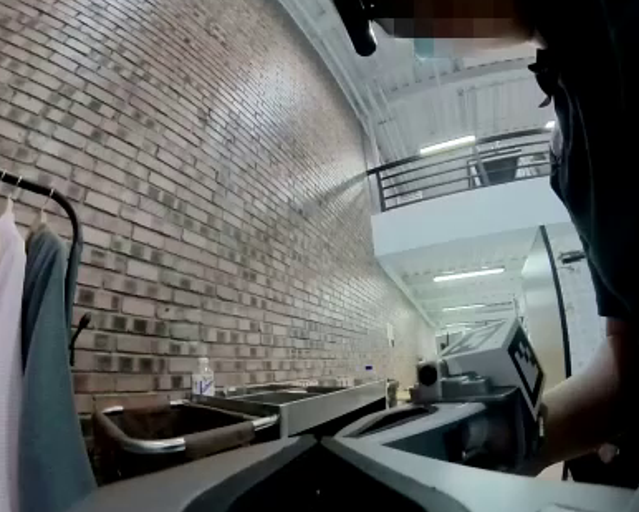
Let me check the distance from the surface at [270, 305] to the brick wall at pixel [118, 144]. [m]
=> 0.96m
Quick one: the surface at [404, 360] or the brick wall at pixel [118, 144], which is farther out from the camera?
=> The surface at [404, 360]
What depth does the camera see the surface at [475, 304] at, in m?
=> 4.94m
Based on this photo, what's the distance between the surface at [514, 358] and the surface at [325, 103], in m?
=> 3.48m
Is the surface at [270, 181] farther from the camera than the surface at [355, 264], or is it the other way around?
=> The surface at [355, 264]
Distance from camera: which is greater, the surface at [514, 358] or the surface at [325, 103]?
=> The surface at [325, 103]
